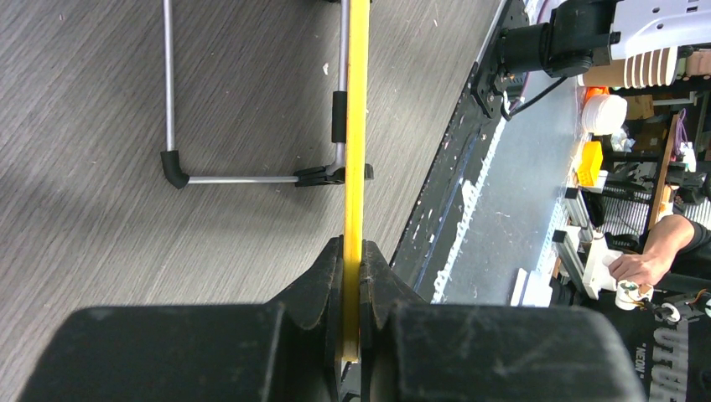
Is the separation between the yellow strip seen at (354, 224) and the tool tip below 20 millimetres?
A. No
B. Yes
A. No

